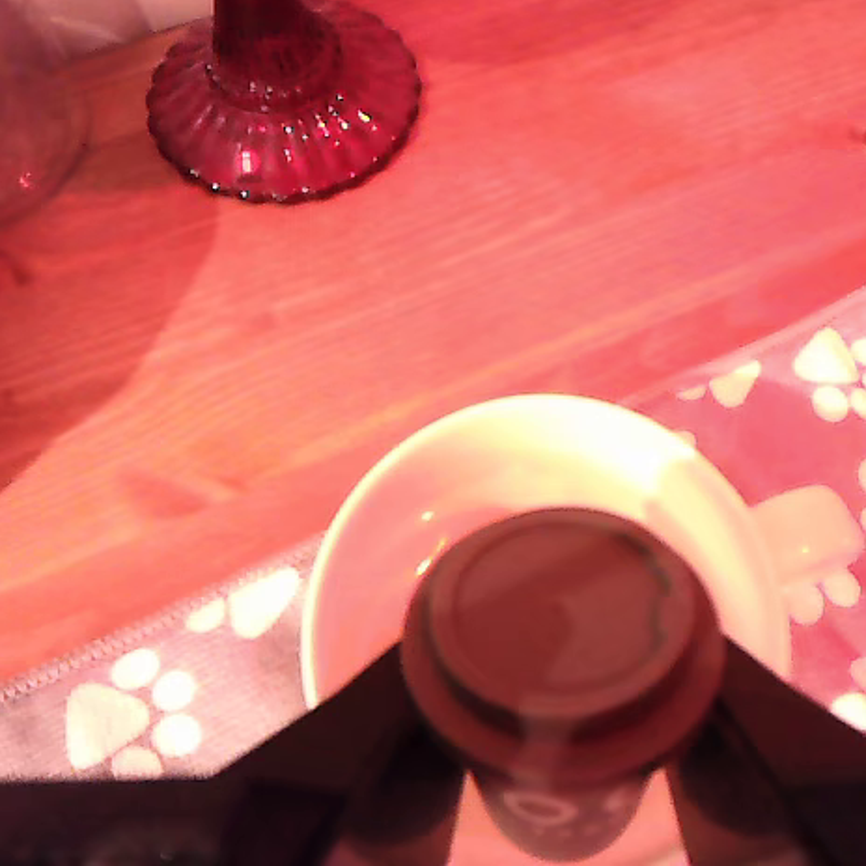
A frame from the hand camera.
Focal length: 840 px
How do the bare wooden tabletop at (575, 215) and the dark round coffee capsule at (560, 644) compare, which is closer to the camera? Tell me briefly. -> the dark round coffee capsule
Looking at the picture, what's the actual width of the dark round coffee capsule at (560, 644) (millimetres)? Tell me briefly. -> Probably around 31mm.
